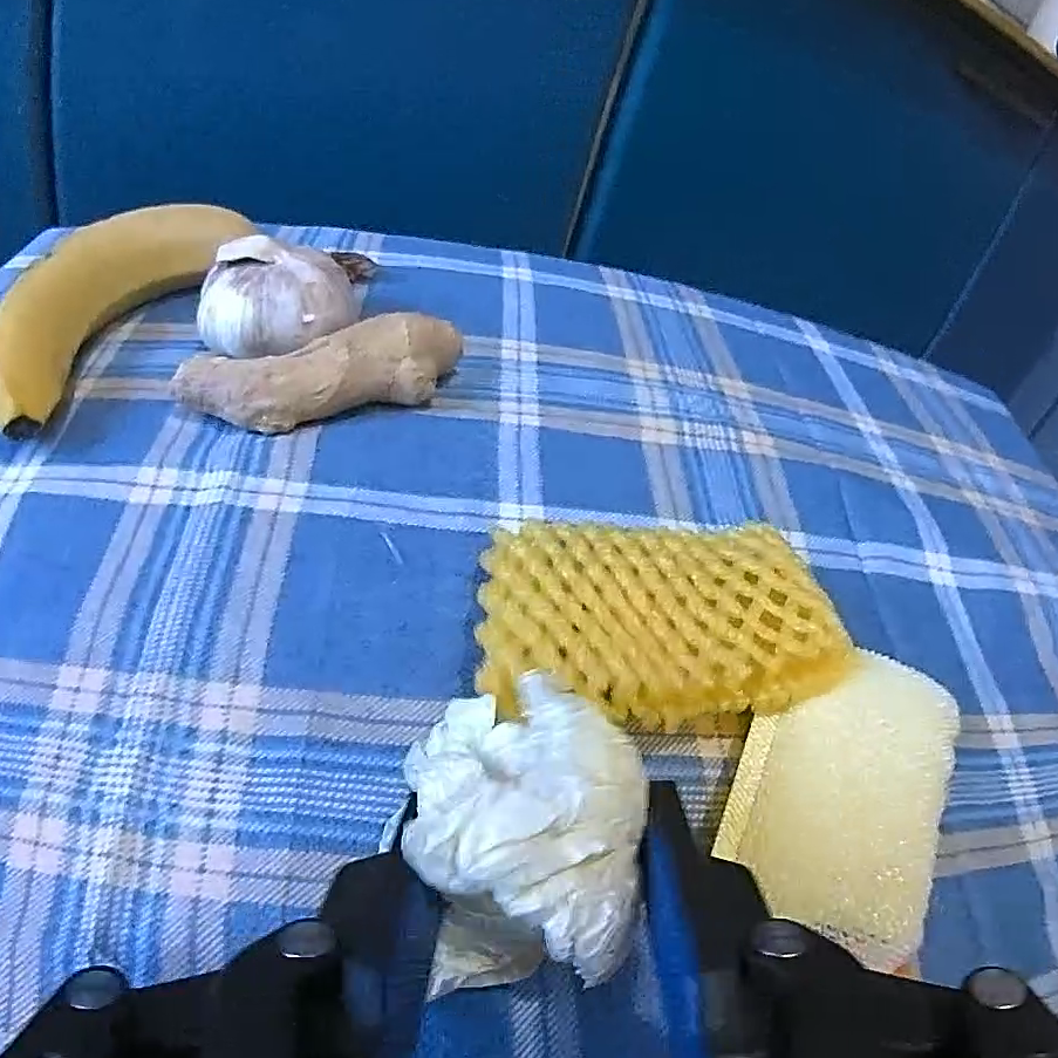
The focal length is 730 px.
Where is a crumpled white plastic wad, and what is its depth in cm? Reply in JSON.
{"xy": [521, 823], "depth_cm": 9.7}
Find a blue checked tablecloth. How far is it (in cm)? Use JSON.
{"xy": [100, 635], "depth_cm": 14.9}
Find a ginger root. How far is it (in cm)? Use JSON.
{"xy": [322, 377], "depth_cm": 19.8}
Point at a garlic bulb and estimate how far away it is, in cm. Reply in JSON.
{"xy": [270, 295], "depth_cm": 20.2}
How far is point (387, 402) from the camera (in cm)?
22.1
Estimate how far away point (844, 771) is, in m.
0.146
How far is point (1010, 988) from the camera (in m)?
0.064
